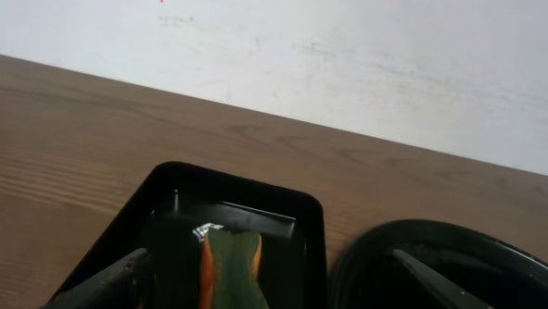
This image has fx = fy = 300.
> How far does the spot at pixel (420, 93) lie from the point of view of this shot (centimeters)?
Approximately 58.2 cm.
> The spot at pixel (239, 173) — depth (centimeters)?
Approximately 41.8 cm.
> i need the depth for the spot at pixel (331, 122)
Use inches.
Approximately 24.1 in.
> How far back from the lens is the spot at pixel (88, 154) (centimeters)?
Approximately 38.1 cm.
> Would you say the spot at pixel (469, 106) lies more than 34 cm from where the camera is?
Yep.
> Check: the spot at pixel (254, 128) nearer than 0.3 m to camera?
Nope.
